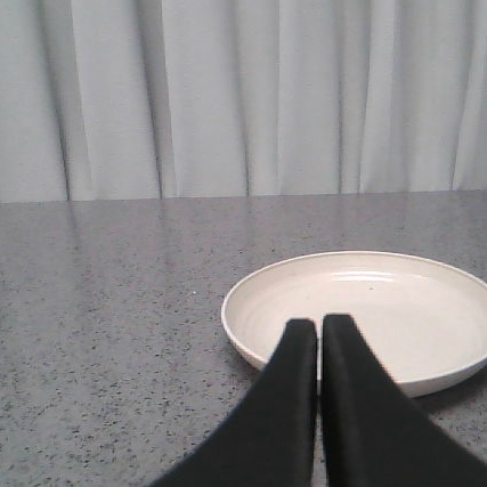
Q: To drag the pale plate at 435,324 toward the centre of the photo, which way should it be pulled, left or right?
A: left
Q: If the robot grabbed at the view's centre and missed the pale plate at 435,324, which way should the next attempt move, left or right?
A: right
